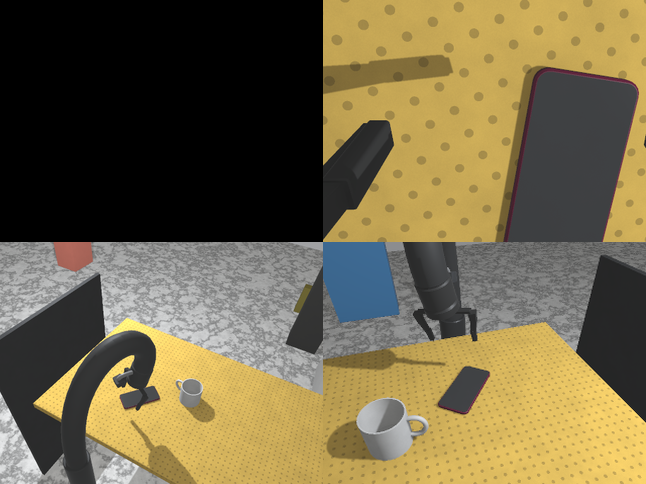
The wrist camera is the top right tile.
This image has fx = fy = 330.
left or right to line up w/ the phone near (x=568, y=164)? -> right
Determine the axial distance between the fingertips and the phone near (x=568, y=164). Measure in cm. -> 8
